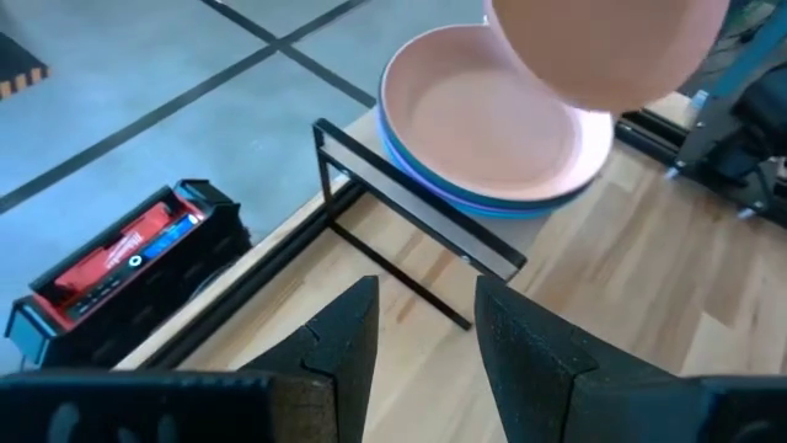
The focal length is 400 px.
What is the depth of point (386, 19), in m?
2.280
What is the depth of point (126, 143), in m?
1.636
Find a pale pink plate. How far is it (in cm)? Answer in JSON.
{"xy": [485, 127], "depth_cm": 34.5}
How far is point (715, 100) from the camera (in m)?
0.649
